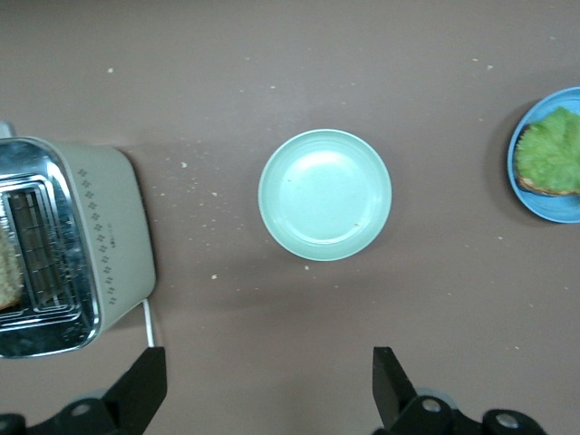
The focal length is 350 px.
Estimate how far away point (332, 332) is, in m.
0.58
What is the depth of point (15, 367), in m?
0.60
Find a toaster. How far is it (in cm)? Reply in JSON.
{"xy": [68, 244], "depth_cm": 38.2}
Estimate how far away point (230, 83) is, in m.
0.53
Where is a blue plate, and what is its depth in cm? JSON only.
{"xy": [549, 207], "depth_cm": 53.7}
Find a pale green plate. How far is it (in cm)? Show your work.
Pixel: (325, 196)
Opposite edges: (257, 195), (391, 195)
Size in the image = 391 - 257 = 134 px
Physical size: about 20.2 cm
Depth = focal length * physical size / size in the image = 350 * 20.2 / 134 = 52.8 cm
